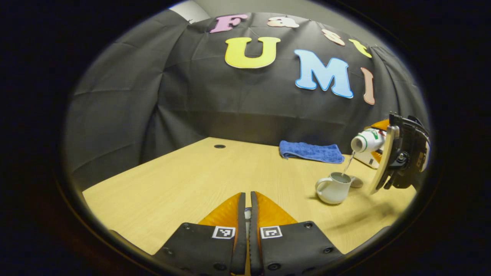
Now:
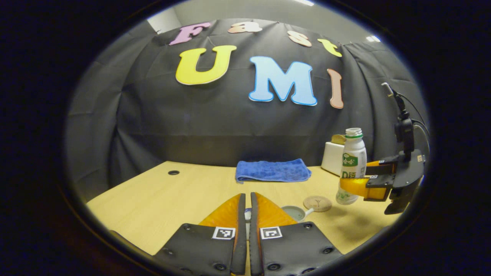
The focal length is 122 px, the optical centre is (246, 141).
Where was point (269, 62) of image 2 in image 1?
[311, 56]
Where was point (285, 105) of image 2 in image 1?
[326, 95]
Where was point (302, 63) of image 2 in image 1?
[340, 60]
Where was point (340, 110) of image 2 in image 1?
[372, 106]
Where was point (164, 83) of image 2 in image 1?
[213, 65]
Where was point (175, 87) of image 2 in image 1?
[225, 69]
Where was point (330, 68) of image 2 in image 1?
[363, 67]
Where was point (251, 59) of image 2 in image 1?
[295, 51]
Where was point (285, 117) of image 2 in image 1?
[325, 105]
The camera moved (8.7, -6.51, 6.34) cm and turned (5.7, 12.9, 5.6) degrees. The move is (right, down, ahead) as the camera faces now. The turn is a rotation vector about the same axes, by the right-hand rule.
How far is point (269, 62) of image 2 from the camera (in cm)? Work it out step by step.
Match in image 1: (311, 56)
Lens distortion: too large to triangulate
Depth by eye ≈ 58.2 cm
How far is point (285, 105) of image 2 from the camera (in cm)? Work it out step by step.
Match in image 1: (326, 95)
Lens distortion: too large to triangulate
Depth by eye ≈ 61.2 cm
